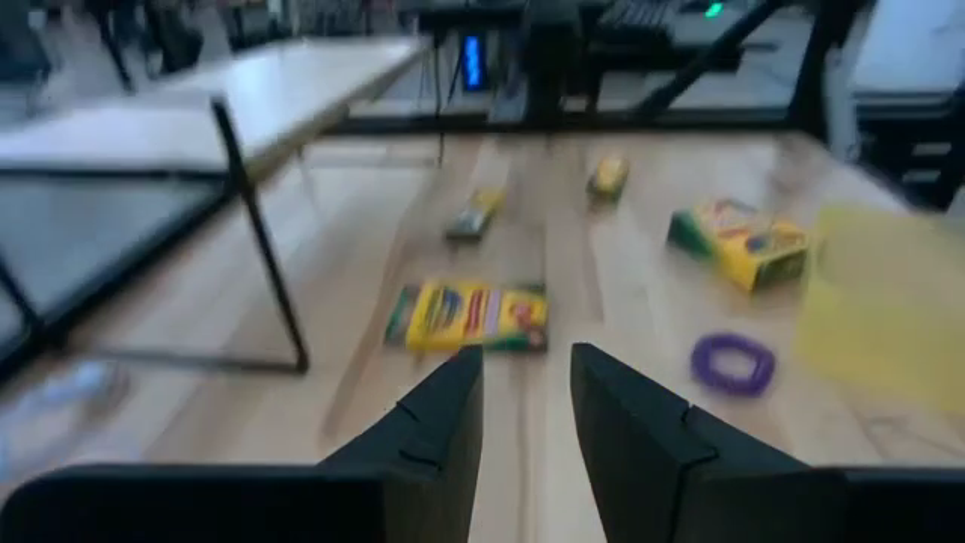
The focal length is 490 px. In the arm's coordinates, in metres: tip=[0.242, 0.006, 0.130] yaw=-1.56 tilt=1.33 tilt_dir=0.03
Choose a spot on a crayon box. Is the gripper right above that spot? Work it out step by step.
Crayon box: at (468, 315)
Going straight down, the gripper lands: below the picture
Offset right in the picture ~ -0.033 m
Offset up in the picture ~ 0.198 m
Picture right, in the arm's axes = (cos(yaw), sin(yaw)) = (cos(-1.56), sin(-1.56)) = (0.011, -1.000)
Picture up, in the arm's axes = (-sin(yaw), cos(yaw)) = (1.000, 0.011)
Move = offset right * picture right + offset up * picture up = -0.033 * (0.011, -1.000) + 0.198 * (1.000, 0.011) = (0.198, 0.035) m
New position = tip + move = (0.242, 0.006) + (0.198, 0.035) = (0.440, 0.041) m
Distance to move = sqrt(0.198**2 + 0.035**2) = 0.201 m
Lined up (within 0.02 m)? 0.201 >= 0.02, so no
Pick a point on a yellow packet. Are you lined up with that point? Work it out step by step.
Yellow packet: at (475, 214)
Going straight down, the gripper lands: below the picture
Offset right in the picture ~ -0.031 m
Offset up in the picture ~ 0.344 m
Picture right, in the arm's axes = (cos(yaw), sin(yaw)) = (cos(-1.56), sin(-1.56)) = (0.011, -1.000)
Picture up, in the arm's axes = (-sin(yaw), cos(yaw)) = (1.000, 0.011)
Move = offset right * picture right + offset up * picture up = -0.031 * (0.011, -1.000) + 0.344 * (1.000, 0.011) = (0.344, 0.035) m
New position = tip + move = (0.242, 0.006) + (0.344, 0.035) = (0.586, 0.041) m
Distance to move = sqrt(0.344**2 + 0.035**2) = 0.346 m
Lined up (within 0.02 m)? 0.346 >= 0.02, so no
